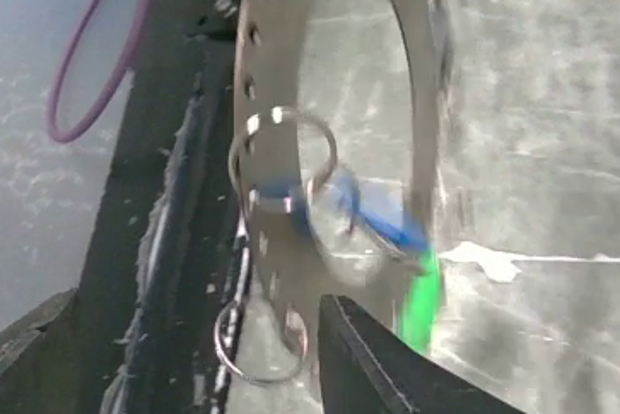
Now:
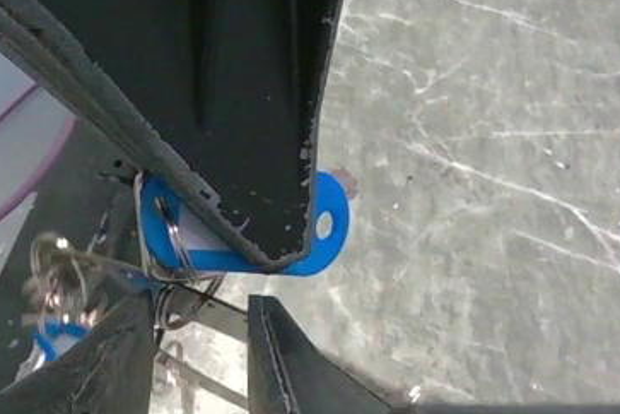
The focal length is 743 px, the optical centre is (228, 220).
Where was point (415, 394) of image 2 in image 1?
[549, 188]
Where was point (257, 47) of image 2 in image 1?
moved
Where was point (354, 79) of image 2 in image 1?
out of view
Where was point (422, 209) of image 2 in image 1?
out of view
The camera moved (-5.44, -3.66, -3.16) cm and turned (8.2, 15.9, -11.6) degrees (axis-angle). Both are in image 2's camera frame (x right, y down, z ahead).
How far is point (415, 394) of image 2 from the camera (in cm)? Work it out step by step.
In image 1: (549, 188)
Lens distortion: small
With the camera's turn undone = (549, 188) rotated by (-8.2, -15.9, 11.6) degrees = (318, 334)
Shift in x = 318 - 415 = -97 px
Pixels from centre = 318 - 228 = 90 px
Depth = (focal length * move right - pixels from centre * move ahead) / shift = (743 * (-5.44) - 90 * (-3.16)) / (-97) = (-4041.92 - (-284.4)) / (-97) = -3757.52 / (-97) = 38.7 cm
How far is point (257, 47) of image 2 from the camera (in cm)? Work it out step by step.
In image 1: it moved, so can't triangulate
Depth by eye ≈ 12.5 cm
